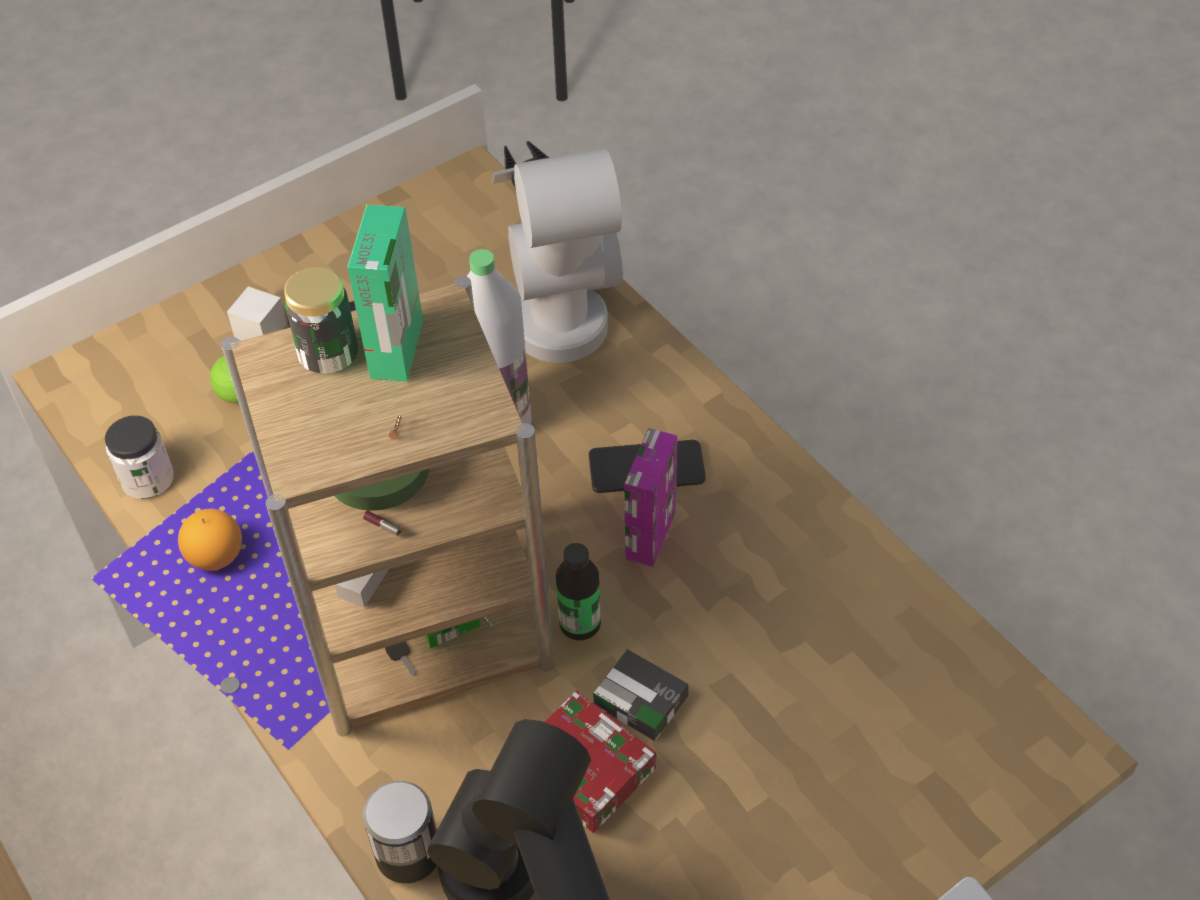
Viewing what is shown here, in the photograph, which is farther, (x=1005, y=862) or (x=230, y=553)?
(x=230, y=553)

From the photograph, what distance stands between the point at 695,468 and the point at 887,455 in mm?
1033

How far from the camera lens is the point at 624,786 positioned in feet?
5.935

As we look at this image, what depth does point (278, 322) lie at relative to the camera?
7.532 feet

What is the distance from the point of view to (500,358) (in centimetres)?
203.7

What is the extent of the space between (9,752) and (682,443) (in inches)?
53.08

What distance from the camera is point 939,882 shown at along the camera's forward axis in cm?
176.9

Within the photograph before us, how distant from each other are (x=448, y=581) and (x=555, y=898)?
0.439 meters

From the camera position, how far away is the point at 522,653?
1945 mm

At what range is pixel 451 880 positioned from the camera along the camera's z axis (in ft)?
5.727

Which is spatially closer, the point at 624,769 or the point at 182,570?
the point at 624,769

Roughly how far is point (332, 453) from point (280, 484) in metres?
0.060

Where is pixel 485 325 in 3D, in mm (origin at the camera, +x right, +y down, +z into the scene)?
(-142, -155, 1987)

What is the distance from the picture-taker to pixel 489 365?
1.655m

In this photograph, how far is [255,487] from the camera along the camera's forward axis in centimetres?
213.3

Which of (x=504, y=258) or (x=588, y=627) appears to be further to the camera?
(x=504, y=258)

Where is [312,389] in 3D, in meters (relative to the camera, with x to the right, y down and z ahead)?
(-0.295, -0.062, 1.640)
